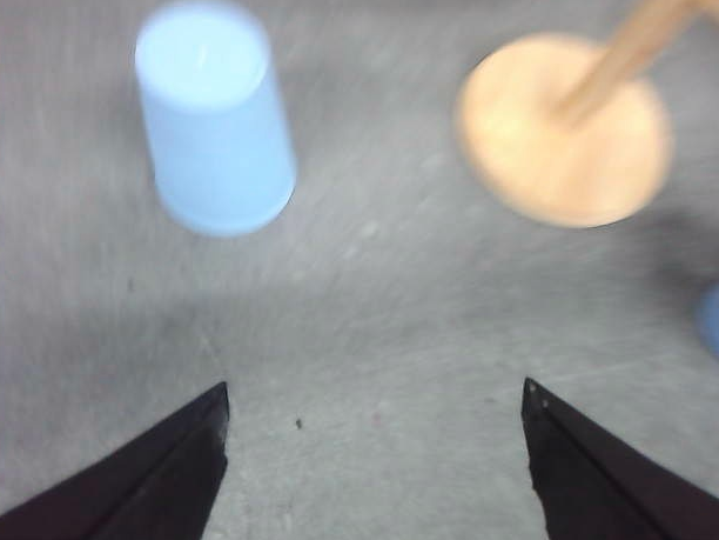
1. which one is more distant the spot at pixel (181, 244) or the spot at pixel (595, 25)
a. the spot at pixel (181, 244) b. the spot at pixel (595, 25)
b.
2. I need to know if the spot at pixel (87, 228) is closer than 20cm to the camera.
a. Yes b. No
b.
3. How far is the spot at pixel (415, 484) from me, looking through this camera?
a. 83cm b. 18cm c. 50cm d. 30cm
d.
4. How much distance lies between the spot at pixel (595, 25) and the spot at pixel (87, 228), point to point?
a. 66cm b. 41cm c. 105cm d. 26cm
b.
